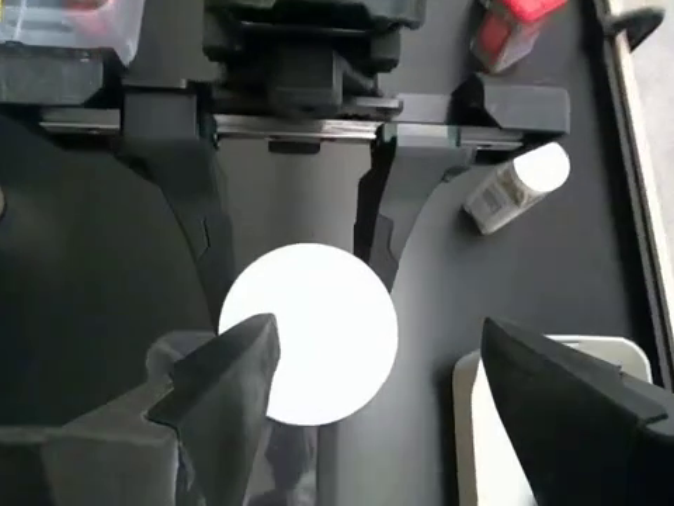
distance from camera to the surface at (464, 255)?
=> roughly 17.9 in
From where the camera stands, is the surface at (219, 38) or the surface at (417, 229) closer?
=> the surface at (219, 38)
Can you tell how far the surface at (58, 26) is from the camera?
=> roughly 16.5 in
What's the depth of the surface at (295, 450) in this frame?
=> roughly 15.4 in
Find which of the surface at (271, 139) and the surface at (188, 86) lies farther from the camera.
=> the surface at (271, 139)
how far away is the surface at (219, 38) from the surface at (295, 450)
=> roughly 13.9 in
